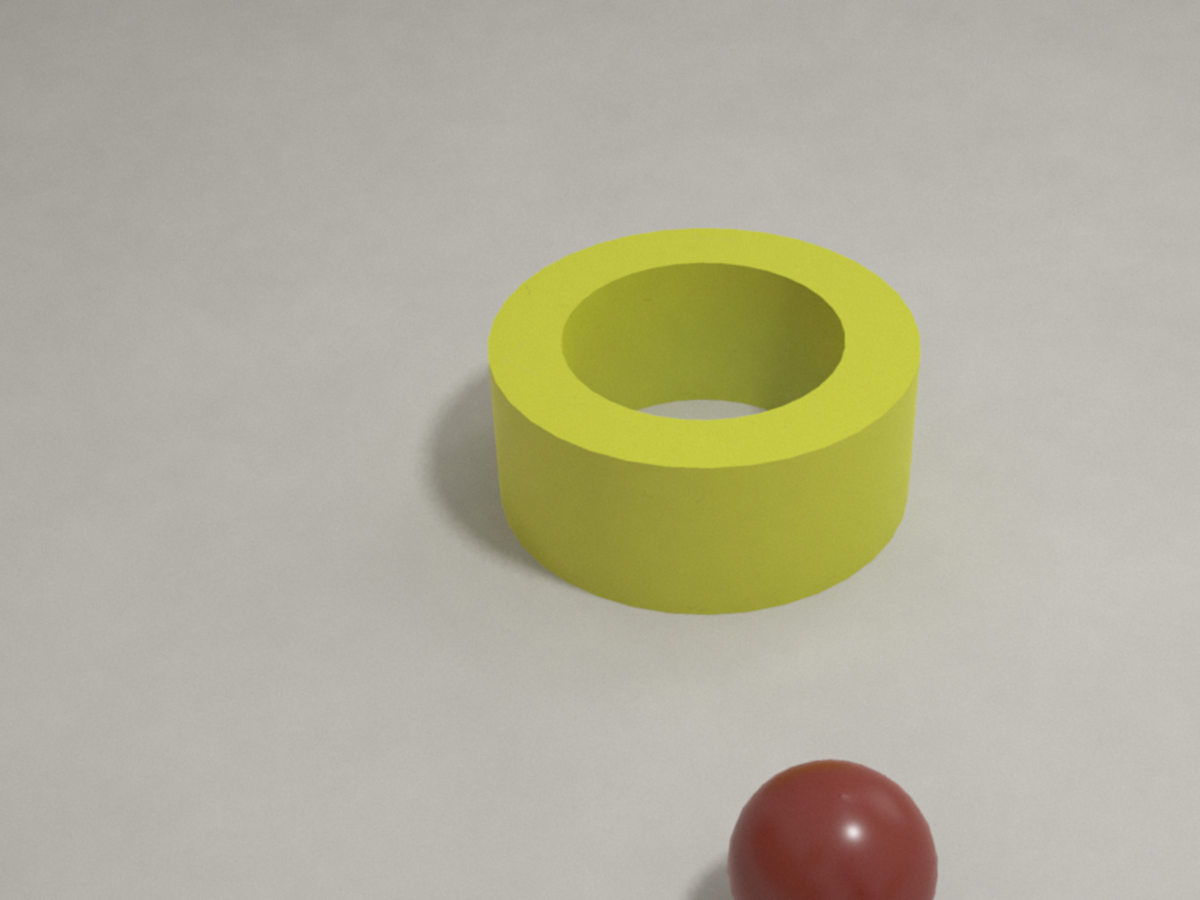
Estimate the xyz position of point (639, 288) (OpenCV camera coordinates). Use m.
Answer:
(0.011, -0.046, 0.503)

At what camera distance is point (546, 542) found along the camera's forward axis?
46.6cm

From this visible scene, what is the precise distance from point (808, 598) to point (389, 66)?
362 millimetres

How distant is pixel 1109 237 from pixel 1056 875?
11.01 inches

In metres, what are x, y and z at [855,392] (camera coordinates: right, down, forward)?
(0.065, -0.015, 0.449)

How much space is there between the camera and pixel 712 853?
393 mm

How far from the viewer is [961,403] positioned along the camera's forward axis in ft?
1.723

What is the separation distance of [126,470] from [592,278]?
14.7cm

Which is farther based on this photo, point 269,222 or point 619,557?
point 269,222

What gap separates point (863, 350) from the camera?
464mm

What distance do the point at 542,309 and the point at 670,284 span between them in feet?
0.139

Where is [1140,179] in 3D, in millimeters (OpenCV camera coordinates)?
(193, -97, 629)

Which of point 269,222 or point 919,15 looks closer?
point 269,222

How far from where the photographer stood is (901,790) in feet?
1.176

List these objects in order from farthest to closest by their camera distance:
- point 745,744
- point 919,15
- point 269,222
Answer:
point 919,15 > point 269,222 > point 745,744

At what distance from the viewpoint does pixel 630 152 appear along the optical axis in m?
0.660

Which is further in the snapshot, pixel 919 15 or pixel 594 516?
pixel 919 15

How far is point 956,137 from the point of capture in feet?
2.165

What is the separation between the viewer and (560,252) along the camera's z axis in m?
0.603

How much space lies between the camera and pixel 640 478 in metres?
0.432

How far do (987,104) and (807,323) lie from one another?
22.8 cm

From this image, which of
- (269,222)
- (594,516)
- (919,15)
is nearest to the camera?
(594,516)
